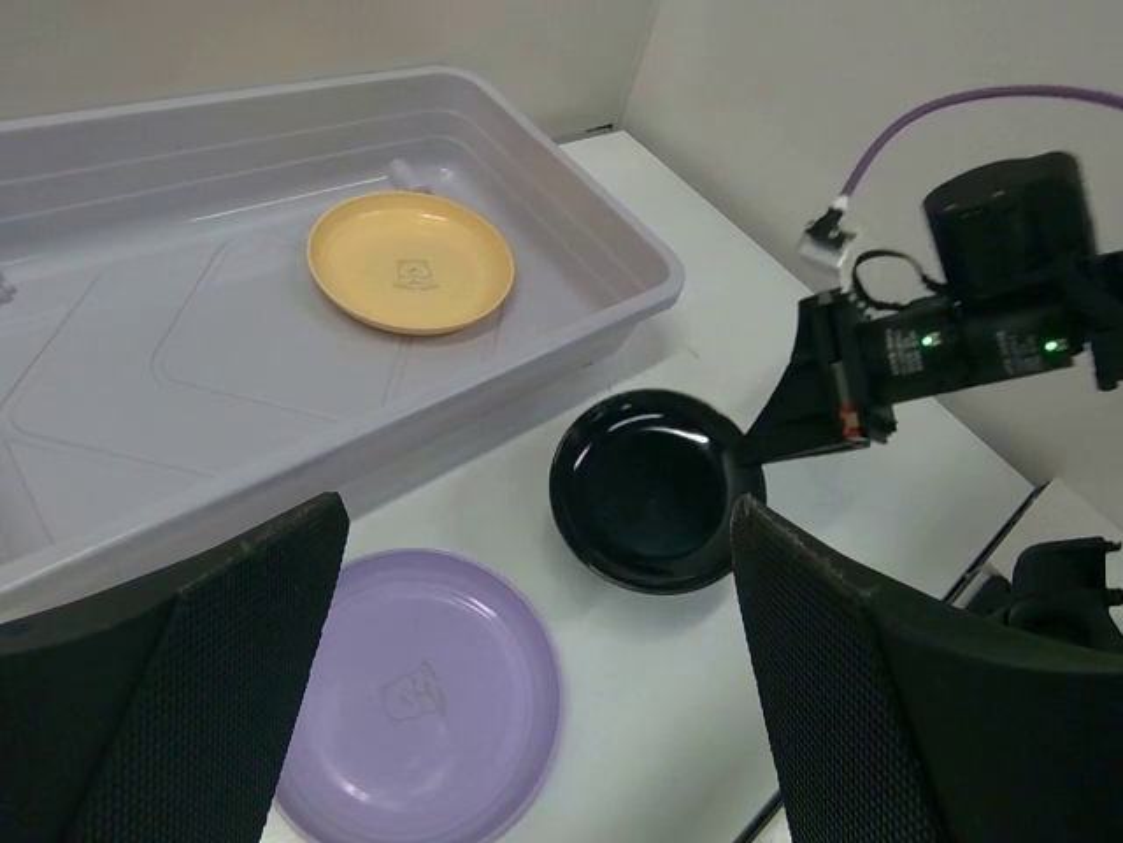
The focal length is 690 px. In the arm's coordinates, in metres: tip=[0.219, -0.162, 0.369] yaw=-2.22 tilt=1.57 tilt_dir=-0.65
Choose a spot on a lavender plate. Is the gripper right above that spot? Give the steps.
Lavender plate: at (430, 712)
Where the gripper would land: (407, 812)
Gap right in the picture ~ 0.007 m
Gap up in the picture ~ 0.060 m
Picture right, in the arm's axes = (cos(yaw), sin(yaw)) = (cos(-2.22), sin(-2.22)) = (-0.605, -0.797)
Picture up, in the arm's axes = (-sin(yaw), cos(yaw)) = (0.797, -0.605)
Move = gap right * picture right + gap up * picture up = 0.007 * (-0.605, -0.797) + 0.060 * (0.797, -0.605) = (0.044, -0.042) m
Target = tip + move = (0.219, -0.162) + (0.044, -0.042) = (0.263, -0.204) m
Distance to move = sqrt(0.044**2 + (-0.042)**2) = 0.061 m
Lined up (within 0.02 m)? 0.061 >= 0.02, so no
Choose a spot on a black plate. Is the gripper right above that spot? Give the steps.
Black plate: at (650, 482)
Where the gripper would land: (407, 812)
Gap right in the picture ~ 0.141 m
Gap up in the picture ~ 0.210 m
Picture right, in the arm's axes = (cos(yaw), sin(yaw)) = (cos(-2.22), sin(-2.22)) = (-0.605, -0.797)
Picture up, in the arm's axes = (-sin(yaw), cos(yaw)) = (0.797, -0.605)
Move = gap right * picture right + gap up * picture up = 0.141 * (-0.605, -0.797) + 0.210 * (0.797, -0.605) = (0.082, -0.239) m
Target = tip + move = (0.219, -0.162) + (0.082, -0.239) = (0.301, -0.401) m
Distance to move = sqrt(0.082**2 + (-0.239)**2) = 0.253 m
Lined up (within 0.02 m)? 0.253 >= 0.02, so no
